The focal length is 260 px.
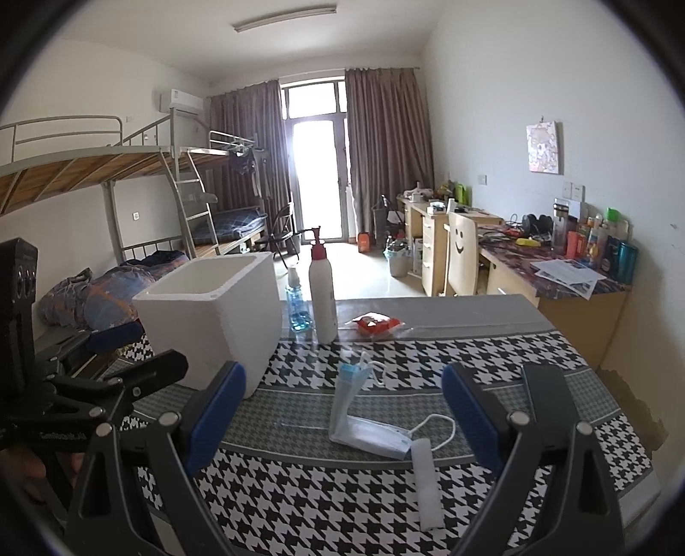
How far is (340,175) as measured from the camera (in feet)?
12.13

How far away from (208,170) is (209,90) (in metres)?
1.49

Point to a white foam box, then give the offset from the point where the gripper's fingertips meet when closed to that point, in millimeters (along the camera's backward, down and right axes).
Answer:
[213, 316], offset (-145, -8, -149)

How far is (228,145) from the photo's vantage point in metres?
2.46

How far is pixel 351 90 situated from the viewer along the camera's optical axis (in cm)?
298.0

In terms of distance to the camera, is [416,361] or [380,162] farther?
[380,162]

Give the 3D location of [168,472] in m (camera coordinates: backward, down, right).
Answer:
(-0.044, 0.046, -0.045)

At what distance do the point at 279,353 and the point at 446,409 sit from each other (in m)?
0.29

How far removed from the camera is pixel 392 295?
7.656ft

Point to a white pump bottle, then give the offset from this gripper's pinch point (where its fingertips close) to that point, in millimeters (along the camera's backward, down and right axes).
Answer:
(321,294), offset (-289, -31, -35)

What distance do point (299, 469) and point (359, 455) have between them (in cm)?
6.8

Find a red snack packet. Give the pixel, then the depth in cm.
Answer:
(377,322), 46.1 cm

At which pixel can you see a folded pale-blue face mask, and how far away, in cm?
(363,423), 28.3 cm

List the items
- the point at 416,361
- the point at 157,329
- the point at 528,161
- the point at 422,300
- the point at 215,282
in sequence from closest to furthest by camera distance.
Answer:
1. the point at 157,329
2. the point at 416,361
3. the point at 215,282
4. the point at 422,300
5. the point at 528,161

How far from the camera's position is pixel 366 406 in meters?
0.32

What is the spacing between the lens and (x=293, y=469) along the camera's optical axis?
0.773 ft

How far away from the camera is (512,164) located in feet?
4.55

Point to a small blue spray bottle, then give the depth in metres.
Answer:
(297, 308), 0.480 metres

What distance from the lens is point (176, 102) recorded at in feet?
7.28

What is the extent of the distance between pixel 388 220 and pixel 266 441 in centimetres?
318.3

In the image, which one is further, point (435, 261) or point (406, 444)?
point (435, 261)

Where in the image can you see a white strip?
[425,483]

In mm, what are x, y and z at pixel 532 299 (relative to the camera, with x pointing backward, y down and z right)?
(-607, 23, 539)
